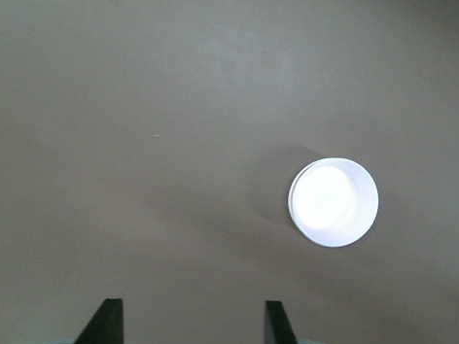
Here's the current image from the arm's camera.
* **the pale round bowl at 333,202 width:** 4.9 in.
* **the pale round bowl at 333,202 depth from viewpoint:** 21.7 in.
